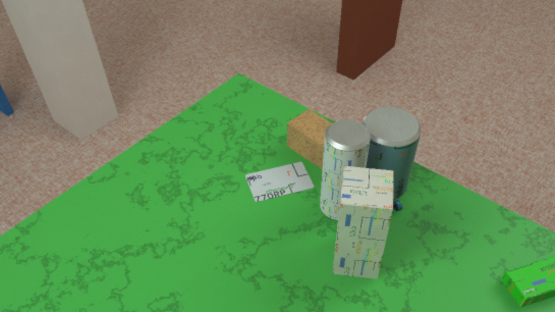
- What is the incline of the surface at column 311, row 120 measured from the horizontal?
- 0 degrees.
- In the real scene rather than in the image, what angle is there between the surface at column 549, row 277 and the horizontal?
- 0 degrees.
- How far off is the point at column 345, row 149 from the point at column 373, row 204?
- 8.5 cm.
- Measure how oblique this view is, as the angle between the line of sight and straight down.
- 46 degrees.
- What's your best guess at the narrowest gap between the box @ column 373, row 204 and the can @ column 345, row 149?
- 2.5 cm.
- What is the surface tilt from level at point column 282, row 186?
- 0 degrees.
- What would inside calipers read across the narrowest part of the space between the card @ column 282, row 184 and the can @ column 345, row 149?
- 2.3 cm.
